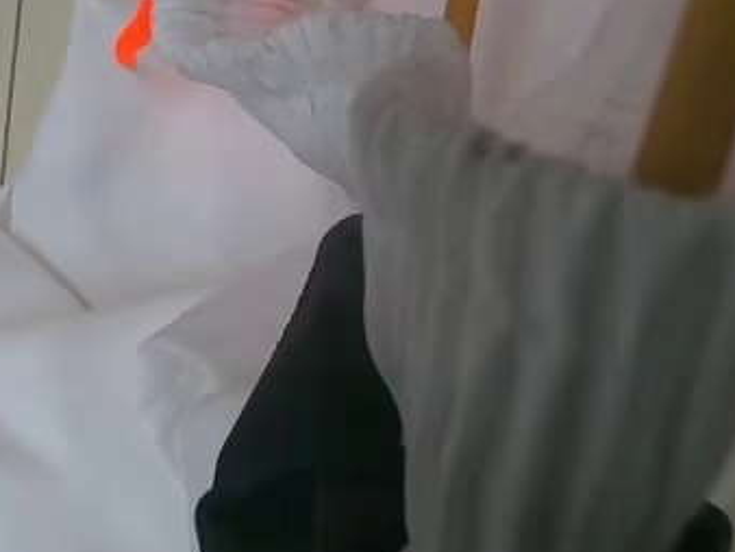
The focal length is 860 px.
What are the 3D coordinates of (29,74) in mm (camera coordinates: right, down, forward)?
(-106, -63, 262)

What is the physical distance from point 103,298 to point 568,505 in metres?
0.155

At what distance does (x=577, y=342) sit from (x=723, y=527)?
21mm

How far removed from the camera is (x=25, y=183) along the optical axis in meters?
0.220

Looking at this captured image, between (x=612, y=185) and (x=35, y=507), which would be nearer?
(x=612, y=185)

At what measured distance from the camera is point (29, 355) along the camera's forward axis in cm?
19.4

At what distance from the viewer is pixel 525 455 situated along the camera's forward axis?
0.216 ft

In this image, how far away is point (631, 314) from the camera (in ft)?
0.223

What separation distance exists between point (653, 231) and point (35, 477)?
160 millimetres

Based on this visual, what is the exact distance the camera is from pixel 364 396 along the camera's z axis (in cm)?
7.3

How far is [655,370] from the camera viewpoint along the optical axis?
2.71 inches

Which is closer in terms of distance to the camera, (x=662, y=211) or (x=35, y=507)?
(x=662, y=211)

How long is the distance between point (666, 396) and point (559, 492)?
0.039ft

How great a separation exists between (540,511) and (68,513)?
14.4cm

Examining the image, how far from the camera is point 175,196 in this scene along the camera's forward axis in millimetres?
198

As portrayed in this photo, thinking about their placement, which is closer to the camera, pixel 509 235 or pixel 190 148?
pixel 509 235

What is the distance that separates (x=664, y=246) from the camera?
0.069 metres

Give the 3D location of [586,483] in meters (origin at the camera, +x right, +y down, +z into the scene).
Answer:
(0.016, 0.015, 0.066)

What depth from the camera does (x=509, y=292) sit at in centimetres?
6.8

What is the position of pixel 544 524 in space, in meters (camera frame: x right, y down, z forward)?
(0.013, 0.018, 0.065)

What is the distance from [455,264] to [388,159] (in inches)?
0.48
